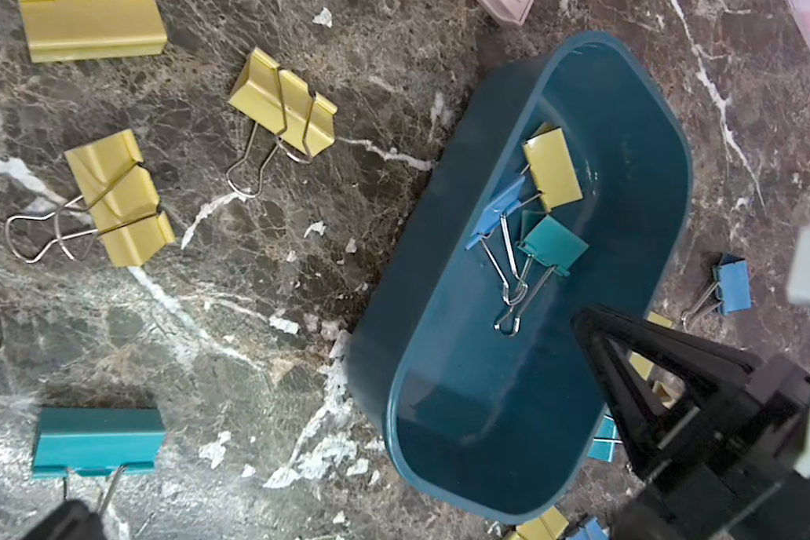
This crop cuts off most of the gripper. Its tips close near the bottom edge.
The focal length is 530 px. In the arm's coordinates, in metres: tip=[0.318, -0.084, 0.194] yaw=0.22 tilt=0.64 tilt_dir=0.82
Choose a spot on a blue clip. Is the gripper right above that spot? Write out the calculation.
Blue clip: at (93, 443)
Where the gripper would land: (150, 303)
Gap right in the picture ~ -0.029 m
Gap up in the picture ~ -0.051 m
Picture right, in the arm's axes = (cos(yaw), sin(yaw)) = (cos(0.22), sin(0.22)) = (0.976, 0.218)
Picture up, in the arm's axes = (-sin(yaw), cos(yaw)) = (-0.218, 0.976)
Move = gap right * picture right + gap up * picture up = -0.029 * (0.976, 0.218) + (-0.051) * (-0.218, 0.976) = (-0.017, -0.056) m
Goal = tip + move = (0.318, -0.084) + (-0.017, -0.056) = (0.301, -0.140) m
Length of the move = sqrt((-0.017)**2 + (-0.056)**2) = 0.059 m
Lined up (within 0.02 m)? 0.059 >= 0.02, so no
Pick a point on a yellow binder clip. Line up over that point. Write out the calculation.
Yellow binder clip: at (88, 21)
Where the gripper would land: (150, 303)
Gap right in the picture ~ -0.022 m
Gap up in the picture ~ 0.113 m
Picture right, in the arm's axes = (cos(yaw), sin(yaw)) = (cos(0.22), sin(0.22)) = (0.976, 0.218)
Picture up, in the arm's axes = (-sin(yaw), cos(yaw)) = (-0.218, 0.976)
Move = gap right * picture right + gap up * picture up = -0.022 * (0.976, 0.218) + 0.113 * (-0.218, 0.976) = (-0.046, 0.105) m
Goal = tip + move = (0.318, -0.084) + (-0.046, 0.105) = (0.272, 0.021) m
Length of the move = sqrt((-0.046)**2 + 0.105**2) = 0.115 m
Lined up to begin with (within 0.02 m)? 0.115 >= 0.02, so no
